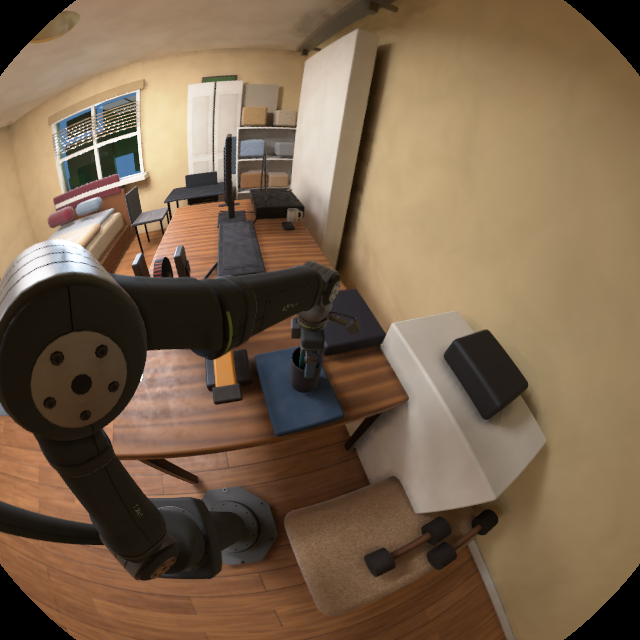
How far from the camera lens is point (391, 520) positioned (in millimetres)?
741

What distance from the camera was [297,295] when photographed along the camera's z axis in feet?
1.056

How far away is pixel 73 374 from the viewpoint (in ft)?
0.225

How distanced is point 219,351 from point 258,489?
129.2cm

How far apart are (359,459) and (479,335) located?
40.52 inches

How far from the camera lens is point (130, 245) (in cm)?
268.2

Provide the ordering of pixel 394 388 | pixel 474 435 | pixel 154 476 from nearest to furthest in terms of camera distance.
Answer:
1. pixel 474 435
2. pixel 394 388
3. pixel 154 476

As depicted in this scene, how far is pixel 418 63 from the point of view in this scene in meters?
0.718

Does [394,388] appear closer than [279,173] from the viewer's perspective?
Yes

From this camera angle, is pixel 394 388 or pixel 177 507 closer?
pixel 177 507

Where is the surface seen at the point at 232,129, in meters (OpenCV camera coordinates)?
(-1.151, -2.506, 2.355)

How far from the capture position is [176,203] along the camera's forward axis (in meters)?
2.672

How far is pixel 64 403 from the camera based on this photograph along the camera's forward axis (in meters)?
0.065

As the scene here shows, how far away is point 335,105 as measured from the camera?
3.944 ft

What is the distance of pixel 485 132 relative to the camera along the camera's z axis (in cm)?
61.9

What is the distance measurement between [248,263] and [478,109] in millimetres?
1346

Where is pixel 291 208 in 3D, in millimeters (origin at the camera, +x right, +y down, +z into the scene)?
(-213, -835, 1679)

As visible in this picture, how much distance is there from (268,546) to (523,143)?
209.0cm

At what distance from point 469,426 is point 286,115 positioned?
337.1 centimetres

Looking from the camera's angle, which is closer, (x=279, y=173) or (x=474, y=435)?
(x=474, y=435)

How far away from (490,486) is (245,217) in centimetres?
201.8

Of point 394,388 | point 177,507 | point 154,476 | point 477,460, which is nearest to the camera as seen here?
point 177,507

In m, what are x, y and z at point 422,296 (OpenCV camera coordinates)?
(0.569, -0.130, 1.261)
